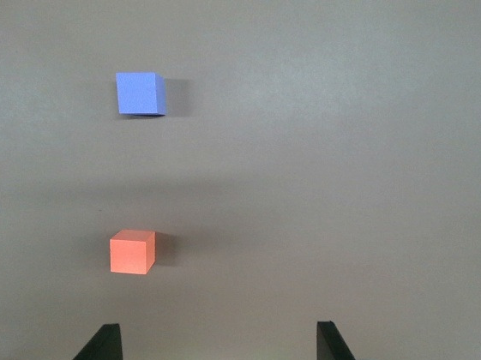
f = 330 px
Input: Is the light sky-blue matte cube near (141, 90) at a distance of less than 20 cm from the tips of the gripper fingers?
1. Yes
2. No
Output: 2
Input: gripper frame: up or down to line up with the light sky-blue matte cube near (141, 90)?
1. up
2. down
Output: 1
